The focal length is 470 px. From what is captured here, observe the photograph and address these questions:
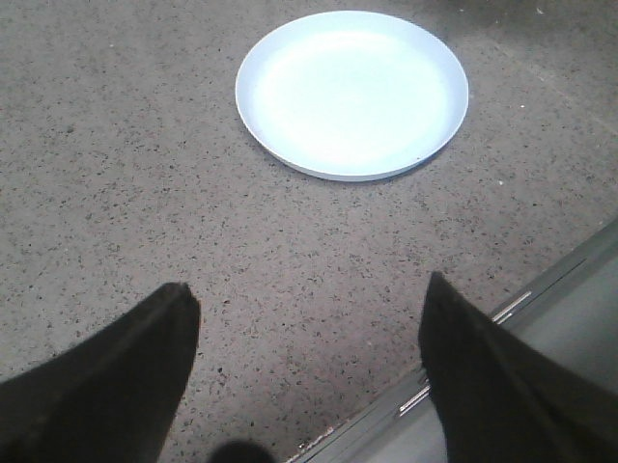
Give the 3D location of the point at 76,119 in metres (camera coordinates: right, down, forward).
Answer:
(-0.189, -0.074, 0.387)

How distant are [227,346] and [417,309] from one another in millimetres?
117

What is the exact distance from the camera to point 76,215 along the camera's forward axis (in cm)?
33.7

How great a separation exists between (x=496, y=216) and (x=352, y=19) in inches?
8.53

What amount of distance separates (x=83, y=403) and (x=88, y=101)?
0.379m

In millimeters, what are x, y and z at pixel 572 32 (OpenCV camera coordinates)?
(233, -158, 424)

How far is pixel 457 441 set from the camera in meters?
0.096

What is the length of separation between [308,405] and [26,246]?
21.8 cm

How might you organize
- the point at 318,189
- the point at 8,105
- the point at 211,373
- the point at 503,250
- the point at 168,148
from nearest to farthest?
the point at 211,373
the point at 503,250
the point at 318,189
the point at 168,148
the point at 8,105

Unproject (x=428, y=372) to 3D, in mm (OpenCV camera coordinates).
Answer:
(28, 38, 112)

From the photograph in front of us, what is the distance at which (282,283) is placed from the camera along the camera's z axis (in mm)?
304

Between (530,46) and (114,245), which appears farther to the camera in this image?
(530,46)

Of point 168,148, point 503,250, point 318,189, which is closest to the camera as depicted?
point 503,250

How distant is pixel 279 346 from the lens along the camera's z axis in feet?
0.925

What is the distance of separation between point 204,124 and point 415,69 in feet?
0.598

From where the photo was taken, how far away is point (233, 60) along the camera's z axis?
1.379 ft

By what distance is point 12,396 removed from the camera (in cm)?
6.8

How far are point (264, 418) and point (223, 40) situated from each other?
0.325 m

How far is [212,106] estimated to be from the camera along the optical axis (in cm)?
39.0

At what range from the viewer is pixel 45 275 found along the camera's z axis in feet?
1.022

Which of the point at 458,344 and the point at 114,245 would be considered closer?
the point at 458,344

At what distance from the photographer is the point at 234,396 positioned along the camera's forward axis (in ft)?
0.879

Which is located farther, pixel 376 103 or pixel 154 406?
pixel 376 103
